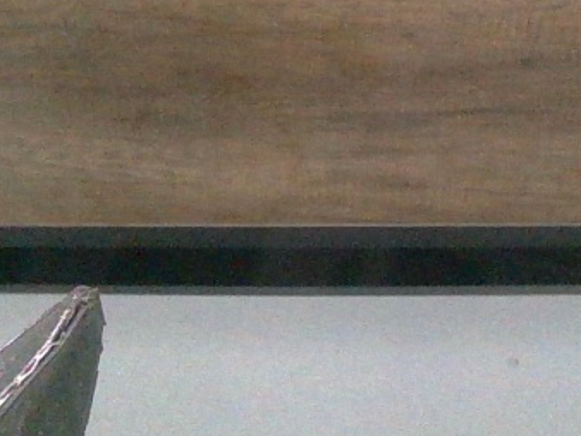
From this vantage point, how far off is the spot at (301, 193)? Reply in plain English. -> That's 29.0 in.
Tell me the distance from the viewpoint to the spot at (47, 357). Reply in plain English. -> About 3.4 in.
Determine whether the spot at (85, 117) is positioned at a distance of less than 10 in from the camera. -> no
Please determine how far apart the spot at (275, 205) and the spot at (492, 220) are. Reply in plain English. -> approx 9.4 in
How distant is the spot at (298, 172) from the spot at (47, 357)? Reply in plain English. -> Roughly 25.1 in.
